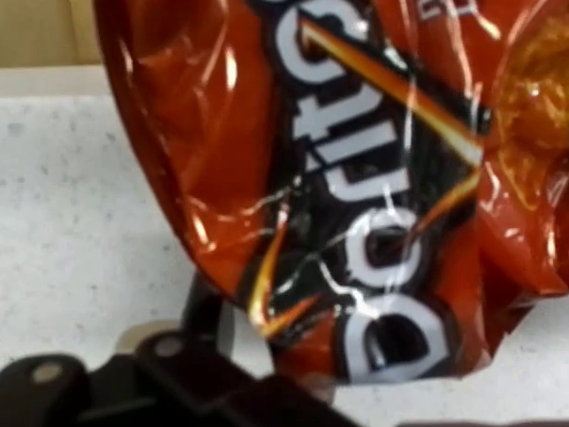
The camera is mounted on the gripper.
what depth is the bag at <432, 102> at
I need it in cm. ~11.2 centimetres
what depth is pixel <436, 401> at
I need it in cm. ~20.6 centimetres
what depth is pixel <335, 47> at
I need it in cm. ~11.1 centimetres
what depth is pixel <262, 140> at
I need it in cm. ~11.6 centimetres
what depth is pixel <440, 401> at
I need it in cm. ~20.6 centimetres
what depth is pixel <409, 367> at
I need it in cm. ~12.0 centimetres
